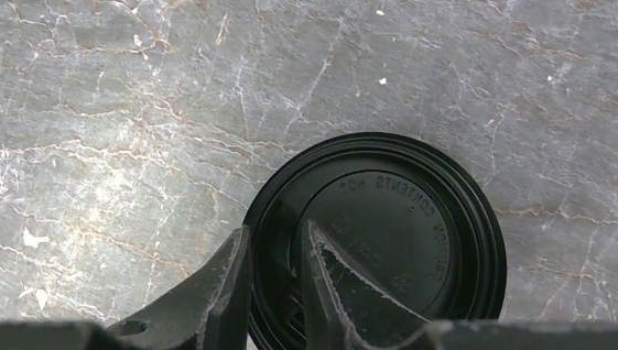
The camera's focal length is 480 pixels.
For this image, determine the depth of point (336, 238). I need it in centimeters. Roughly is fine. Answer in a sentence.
Seen from the camera, point (336, 238) lies at a depth of 17 cm.
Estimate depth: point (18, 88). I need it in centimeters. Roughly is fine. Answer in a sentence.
Along the camera's viewing axis, point (18, 88) is 18 cm out.
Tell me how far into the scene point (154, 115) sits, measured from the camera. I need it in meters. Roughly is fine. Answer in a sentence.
From where the picture was taken, point (154, 115) is about 0.19 m away.
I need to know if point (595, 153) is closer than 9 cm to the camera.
nope
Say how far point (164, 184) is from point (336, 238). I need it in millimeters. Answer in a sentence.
A straight line from point (164, 184) to point (336, 238) would be 73 mm long.
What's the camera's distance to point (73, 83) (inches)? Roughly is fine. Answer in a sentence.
From the viewpoint of this photo, point (73, 83) is 7 in away.
